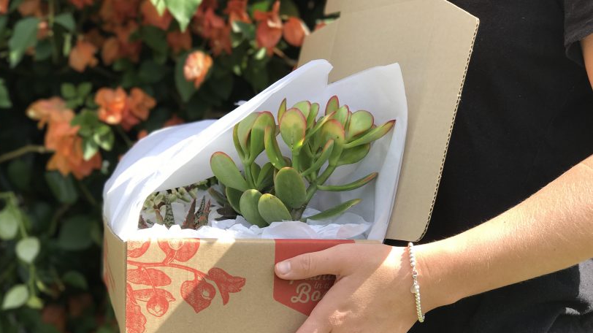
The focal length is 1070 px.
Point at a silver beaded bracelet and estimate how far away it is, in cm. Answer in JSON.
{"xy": [415, 282], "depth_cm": 77.1}
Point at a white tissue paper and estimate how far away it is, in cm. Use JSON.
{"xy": [213, 136], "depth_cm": 81.3}
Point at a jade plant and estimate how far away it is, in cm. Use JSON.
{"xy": [301, 163], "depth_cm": 83.2}
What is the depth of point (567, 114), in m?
0.815
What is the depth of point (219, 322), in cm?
79.2
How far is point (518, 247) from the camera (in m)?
0.752
